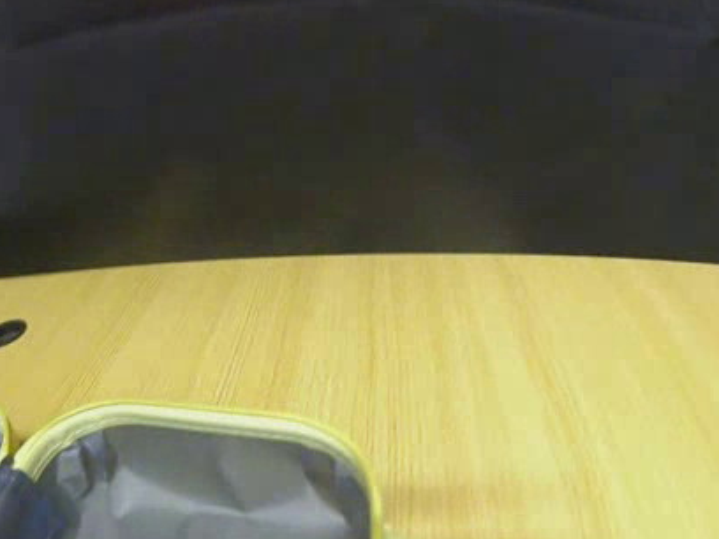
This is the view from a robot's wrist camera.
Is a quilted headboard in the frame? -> nope
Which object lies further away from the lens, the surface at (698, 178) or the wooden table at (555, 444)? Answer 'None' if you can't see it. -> That's the surface at (698, 178).
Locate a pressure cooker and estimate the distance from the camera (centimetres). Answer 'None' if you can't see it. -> None
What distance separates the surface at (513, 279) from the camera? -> 56.8 cm or so.
